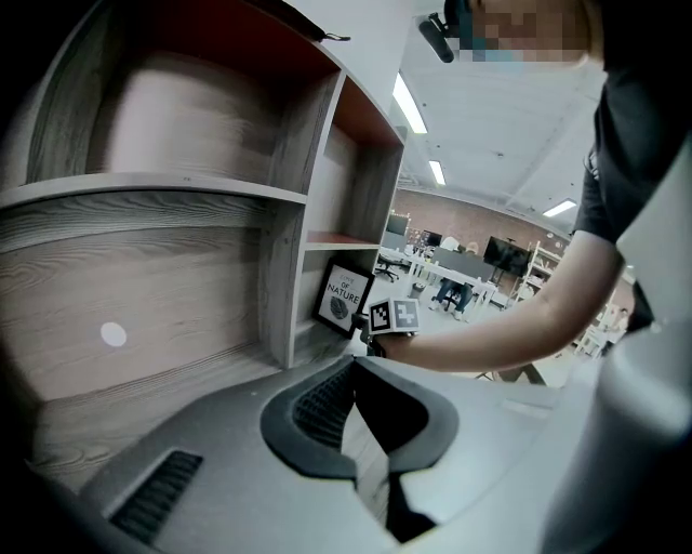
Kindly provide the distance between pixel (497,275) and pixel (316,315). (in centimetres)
approx. 501.1 cm
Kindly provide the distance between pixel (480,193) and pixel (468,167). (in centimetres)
approx. 109.0 cm
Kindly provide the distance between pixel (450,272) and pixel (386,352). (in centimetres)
approx. 223.6 cm
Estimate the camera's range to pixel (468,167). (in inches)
approx. 105.8 in
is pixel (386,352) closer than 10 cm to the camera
no
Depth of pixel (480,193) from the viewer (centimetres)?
approx. 333.4 cm
